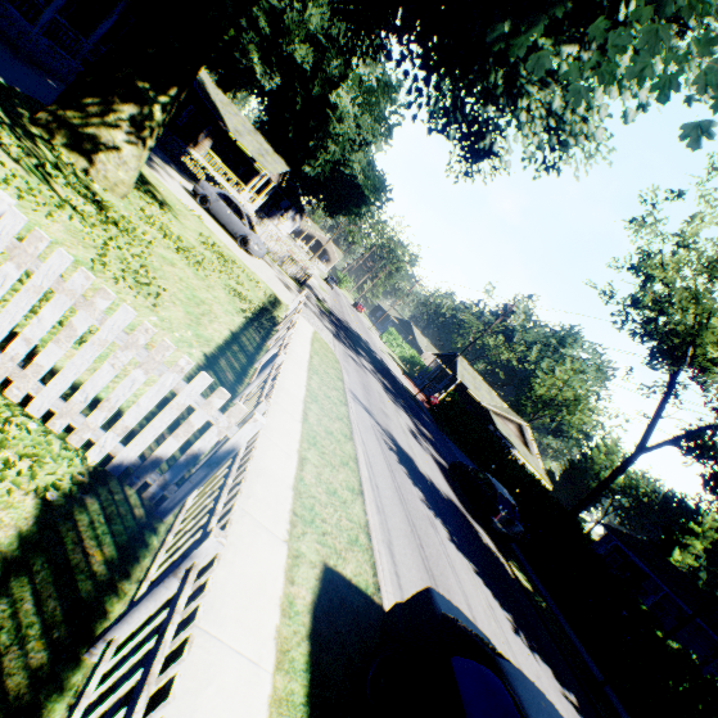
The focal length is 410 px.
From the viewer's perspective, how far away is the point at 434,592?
5152 millimetres

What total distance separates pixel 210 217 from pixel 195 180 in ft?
29.4

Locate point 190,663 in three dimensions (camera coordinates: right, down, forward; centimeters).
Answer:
(-135, 244, 328)

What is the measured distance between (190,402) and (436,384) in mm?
56386

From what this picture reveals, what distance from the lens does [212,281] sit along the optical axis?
12.9m

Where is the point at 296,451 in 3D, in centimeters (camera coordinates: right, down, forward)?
(-122, 179, 796)

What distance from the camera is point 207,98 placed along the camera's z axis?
29.0 meters

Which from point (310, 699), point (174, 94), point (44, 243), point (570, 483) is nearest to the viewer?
point (44, 243)

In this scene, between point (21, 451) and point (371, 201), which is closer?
point (21, 451)

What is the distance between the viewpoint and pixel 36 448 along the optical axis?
3744 millimetres

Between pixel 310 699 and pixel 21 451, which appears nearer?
pixel 21 451

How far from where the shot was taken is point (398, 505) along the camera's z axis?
10.8m

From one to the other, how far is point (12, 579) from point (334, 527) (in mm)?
4666

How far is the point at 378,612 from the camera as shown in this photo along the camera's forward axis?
19.6 ft

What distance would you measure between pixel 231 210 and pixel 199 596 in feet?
75.1

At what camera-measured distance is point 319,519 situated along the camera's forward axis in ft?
21.8

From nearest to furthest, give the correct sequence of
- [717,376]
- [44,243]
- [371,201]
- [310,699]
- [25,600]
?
[25,600] → [44,243] → [310,699] → [717,376] → [371,201]

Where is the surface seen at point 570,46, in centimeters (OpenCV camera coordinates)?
(467, -687, 908)

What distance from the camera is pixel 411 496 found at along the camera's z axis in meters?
12.4

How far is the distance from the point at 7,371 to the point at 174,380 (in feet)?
4.81

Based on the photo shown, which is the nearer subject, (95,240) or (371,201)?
(95,240)

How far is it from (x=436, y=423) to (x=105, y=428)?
33357mm

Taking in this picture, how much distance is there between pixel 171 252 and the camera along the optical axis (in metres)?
11.8
